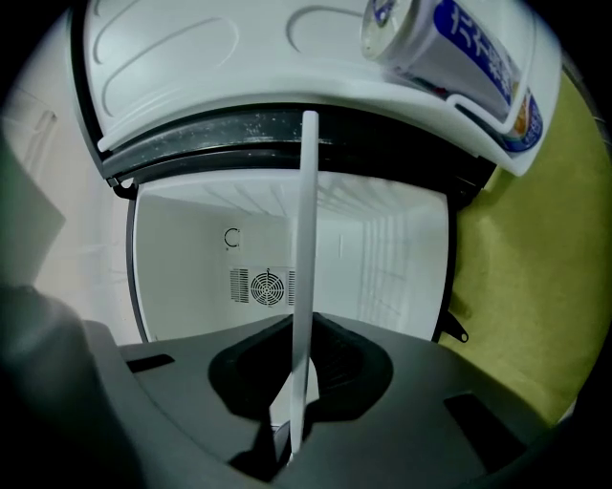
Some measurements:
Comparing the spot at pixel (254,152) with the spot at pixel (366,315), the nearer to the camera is the spot at pixel (254,152).
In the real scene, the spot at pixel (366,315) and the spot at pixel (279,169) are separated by 37.2cm, point to point.
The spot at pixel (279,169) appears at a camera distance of 13.3cm.
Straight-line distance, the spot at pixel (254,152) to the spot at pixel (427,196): 20.3cm.
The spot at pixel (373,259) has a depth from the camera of 32.3cm.
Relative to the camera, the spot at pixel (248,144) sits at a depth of 8.5cm.
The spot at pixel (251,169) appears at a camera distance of 13.1cm.
